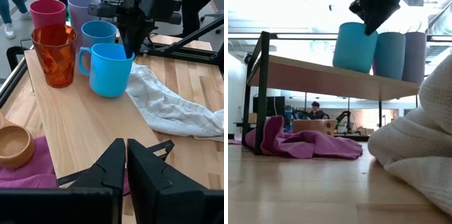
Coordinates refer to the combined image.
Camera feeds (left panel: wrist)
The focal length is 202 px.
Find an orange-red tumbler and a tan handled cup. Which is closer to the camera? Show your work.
Orange-red tumbler: at (54, 55), depth: about 38.6 cm
Tan handled cup: at (9, 146), depth: about 48.5 cm
Compare the depths: 38.6 < 48.5
Closer to the camera: orange-red tumbler
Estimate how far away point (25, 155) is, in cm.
44.6
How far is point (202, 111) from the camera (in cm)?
58.0
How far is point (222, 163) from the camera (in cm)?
52.5
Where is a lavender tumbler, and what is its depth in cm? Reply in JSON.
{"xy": [81, 9], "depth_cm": 44.8}
